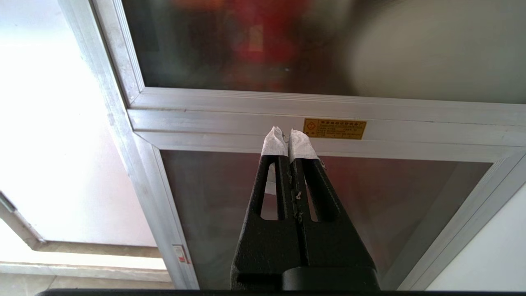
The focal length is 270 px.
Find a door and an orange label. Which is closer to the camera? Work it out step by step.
Door: at (287, 45), depth ≈ 33.1 cm
Orange label: at (334, 128), depth ≈ 39.6 cm
Comparison: 33.1 < 39.6
Answer: door
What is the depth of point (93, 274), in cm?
113.3
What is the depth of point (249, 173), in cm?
46.8
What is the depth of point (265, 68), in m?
0.351
